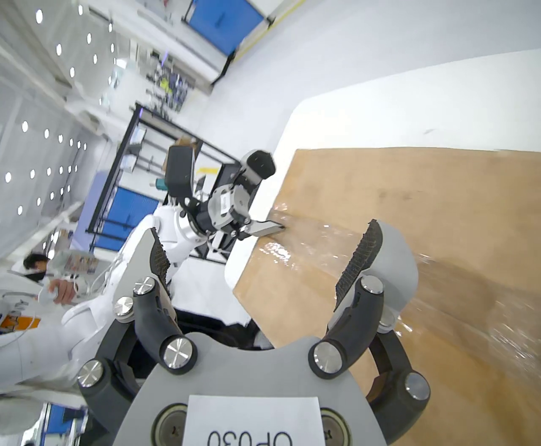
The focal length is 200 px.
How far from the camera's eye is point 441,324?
5.00 inches

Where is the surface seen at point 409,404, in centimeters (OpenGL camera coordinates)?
(4.7, -5.8, -5.7)

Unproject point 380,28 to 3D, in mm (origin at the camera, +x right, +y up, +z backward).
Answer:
(858, 1340, -1296)

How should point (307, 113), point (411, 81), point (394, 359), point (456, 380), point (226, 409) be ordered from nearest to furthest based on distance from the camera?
1. point (226, 409)
2. point (394, 359)
3. point (456, 380)
4. point (411, 81)
5. point (307, 113)

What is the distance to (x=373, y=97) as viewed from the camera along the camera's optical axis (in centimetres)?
41.2

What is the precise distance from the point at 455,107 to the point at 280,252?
352 millimetres

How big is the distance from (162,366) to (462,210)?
0.642 ft

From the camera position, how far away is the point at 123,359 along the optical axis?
0.07 m

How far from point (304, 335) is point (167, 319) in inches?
6.85

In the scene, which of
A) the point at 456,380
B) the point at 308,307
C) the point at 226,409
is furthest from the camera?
the point at 308,307

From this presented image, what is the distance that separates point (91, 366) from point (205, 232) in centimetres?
29.1

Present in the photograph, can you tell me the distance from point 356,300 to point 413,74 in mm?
484

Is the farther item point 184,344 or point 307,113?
point 307,113

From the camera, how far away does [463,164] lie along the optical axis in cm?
14.0

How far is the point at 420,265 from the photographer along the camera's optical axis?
0.15 m

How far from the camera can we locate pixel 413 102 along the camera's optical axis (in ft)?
1.11

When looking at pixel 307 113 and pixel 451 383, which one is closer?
pixel 451 383

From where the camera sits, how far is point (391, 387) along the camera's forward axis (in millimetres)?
62

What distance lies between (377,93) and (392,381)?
1.674 ft

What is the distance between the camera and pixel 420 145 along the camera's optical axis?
1.025ft

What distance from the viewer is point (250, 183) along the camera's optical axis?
34.5 cm

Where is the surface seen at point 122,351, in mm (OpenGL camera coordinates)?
(-51, -50, -74)

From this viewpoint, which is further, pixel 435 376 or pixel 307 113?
pixel 307 113
